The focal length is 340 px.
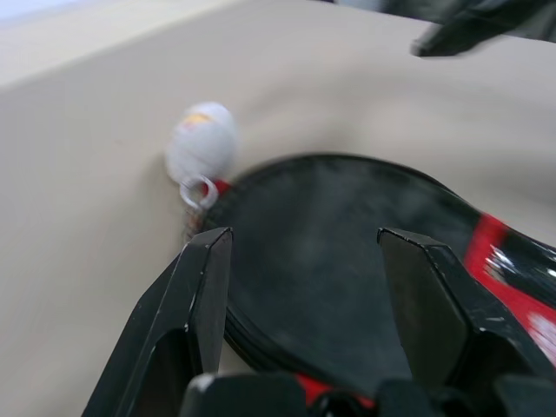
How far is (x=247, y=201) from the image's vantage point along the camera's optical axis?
21.9 centimetres

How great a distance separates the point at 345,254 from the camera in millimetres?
197

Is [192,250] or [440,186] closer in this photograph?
[192,250]

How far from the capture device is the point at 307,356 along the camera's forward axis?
0.482 feet

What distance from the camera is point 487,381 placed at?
6.1cm

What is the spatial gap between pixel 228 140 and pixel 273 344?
0.145m

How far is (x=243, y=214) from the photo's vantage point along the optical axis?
0.211 meters

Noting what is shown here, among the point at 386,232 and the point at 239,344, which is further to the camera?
the point at 239,344

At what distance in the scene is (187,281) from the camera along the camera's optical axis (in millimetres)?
69

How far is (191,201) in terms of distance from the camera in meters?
0.225

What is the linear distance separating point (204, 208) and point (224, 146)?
4.9 cm

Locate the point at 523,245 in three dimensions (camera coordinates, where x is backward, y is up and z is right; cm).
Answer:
(-19.4, -2.0, 14.1)

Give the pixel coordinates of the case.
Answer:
(347, 261)

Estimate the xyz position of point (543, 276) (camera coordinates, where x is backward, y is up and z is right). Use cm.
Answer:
(-18.2, -3.6, 14.3)

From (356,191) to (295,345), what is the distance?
119 millimetres

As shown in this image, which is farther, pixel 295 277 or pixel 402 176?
pixel 402 176

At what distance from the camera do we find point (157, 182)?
254 mm

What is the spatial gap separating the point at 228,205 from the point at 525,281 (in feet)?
0.561
